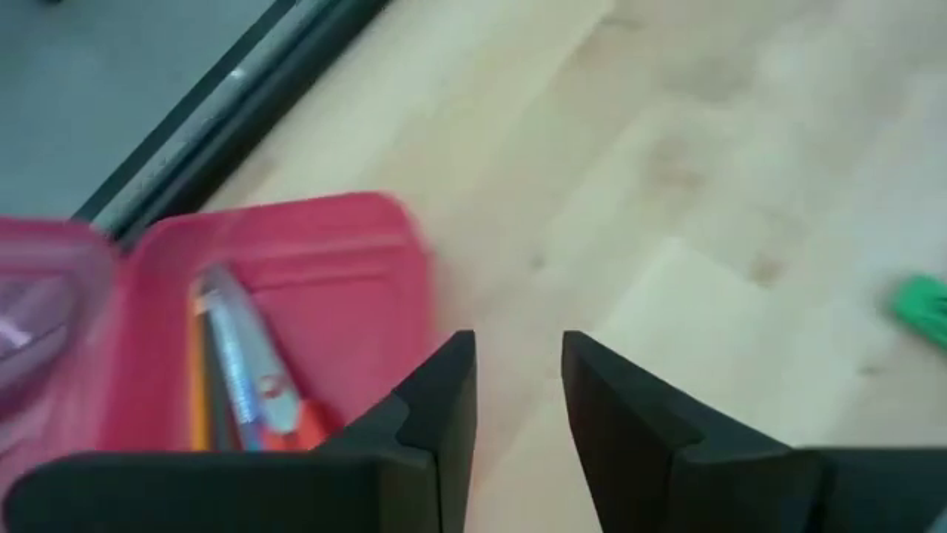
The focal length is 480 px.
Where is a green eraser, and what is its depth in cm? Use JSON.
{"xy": [919, 305], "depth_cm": 18.4}
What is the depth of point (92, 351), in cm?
21.2
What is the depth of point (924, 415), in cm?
17.9
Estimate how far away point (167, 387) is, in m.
0.23
